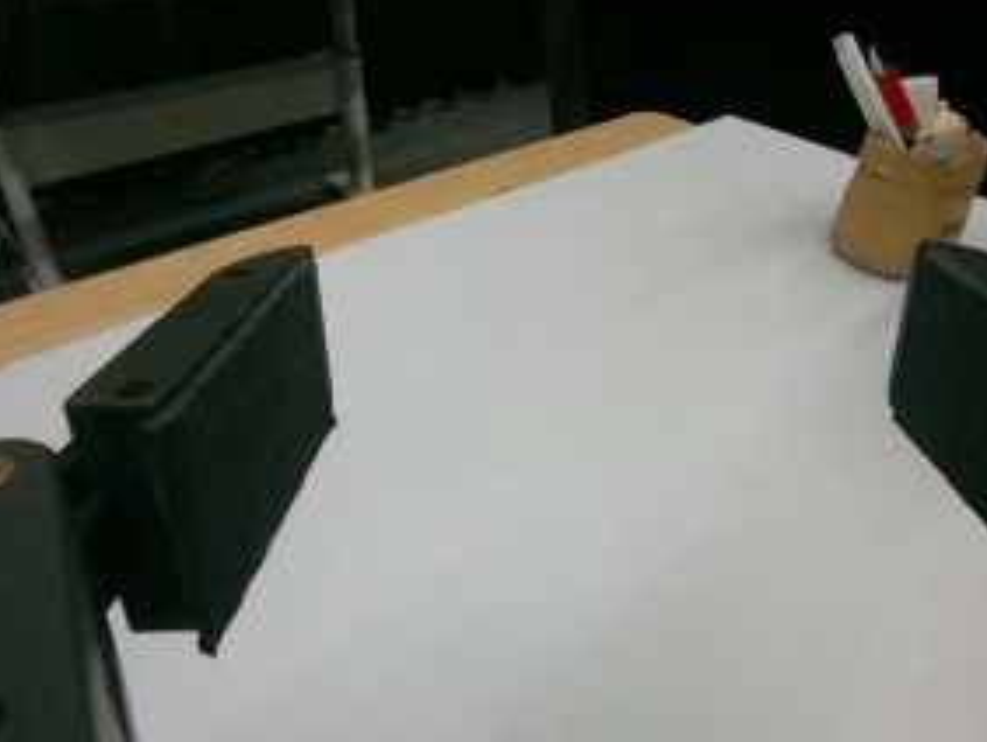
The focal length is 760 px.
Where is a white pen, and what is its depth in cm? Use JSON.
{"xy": [845, 47], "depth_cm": 44.1}
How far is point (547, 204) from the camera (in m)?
0.545
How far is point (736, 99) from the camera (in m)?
1.320
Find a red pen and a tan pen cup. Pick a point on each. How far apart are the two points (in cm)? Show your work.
Red pen: pixel (887, 75), depth ~ 43.5 cm
Tan pen cup: pixel (908, 194), depth ~ 44.1 cm
Gap across the image ~ 6.9 cm
Depth gap = 44.1 - 43.5 = 0.6 cm
Straight-line distance = sqrt(gap across the image**2 + depth gap**2) = sqrt(6.9**2 + 0.6**2) = 6.9 cm
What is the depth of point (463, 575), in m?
0.277
